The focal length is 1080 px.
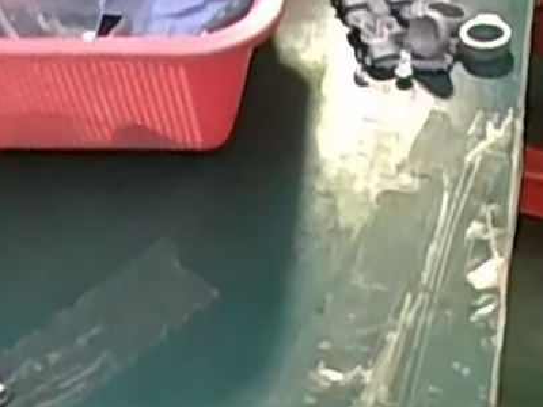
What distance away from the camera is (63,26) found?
0.514 m

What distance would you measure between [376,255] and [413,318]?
3.6 cm

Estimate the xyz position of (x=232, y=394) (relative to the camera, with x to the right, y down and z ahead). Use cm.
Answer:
(-1.4, 7.1, 40.4)

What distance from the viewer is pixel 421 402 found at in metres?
0.394

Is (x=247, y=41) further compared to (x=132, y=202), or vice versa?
(x=132, y=202)

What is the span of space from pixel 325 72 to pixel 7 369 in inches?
8.96

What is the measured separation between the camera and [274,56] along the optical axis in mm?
563

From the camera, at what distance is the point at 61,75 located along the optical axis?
455 millimetres

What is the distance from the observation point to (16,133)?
502 mm

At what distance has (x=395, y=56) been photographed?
54.8 cm

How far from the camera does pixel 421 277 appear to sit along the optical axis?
446 millimetres

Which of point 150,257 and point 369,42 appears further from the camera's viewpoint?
point 369,42

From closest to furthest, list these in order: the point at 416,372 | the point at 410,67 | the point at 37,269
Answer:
the point at 416,372 → the point at 37,269 → the point at 410,67

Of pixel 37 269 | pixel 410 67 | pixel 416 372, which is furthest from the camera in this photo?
pixel 410 67

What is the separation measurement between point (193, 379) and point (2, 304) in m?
0.093

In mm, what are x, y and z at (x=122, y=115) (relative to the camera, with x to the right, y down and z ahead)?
(-66, -39, 480)

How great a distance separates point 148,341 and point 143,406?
33mm

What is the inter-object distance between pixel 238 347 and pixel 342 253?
6.1cm

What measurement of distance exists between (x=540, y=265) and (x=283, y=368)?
102.6 cm

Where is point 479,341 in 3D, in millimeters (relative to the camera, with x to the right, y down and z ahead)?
(79, 52, 416)

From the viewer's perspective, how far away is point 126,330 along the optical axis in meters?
0.432

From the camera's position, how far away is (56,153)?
0.511 meters

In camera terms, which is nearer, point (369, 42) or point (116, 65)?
point (116, 65)
